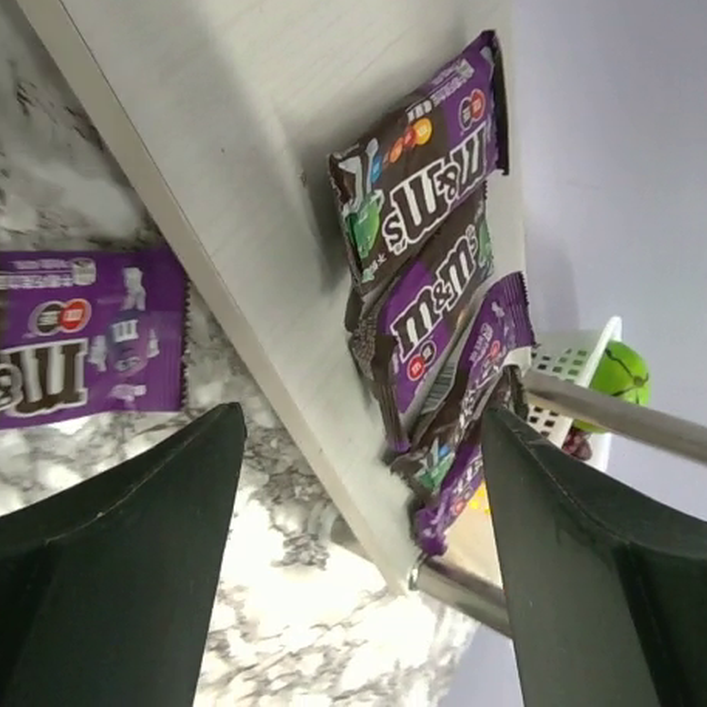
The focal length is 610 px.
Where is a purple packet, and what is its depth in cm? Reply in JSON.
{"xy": [2, 339], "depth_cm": 17.6}
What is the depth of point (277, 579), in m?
0.372
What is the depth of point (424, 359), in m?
0.272
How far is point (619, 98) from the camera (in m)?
0.408
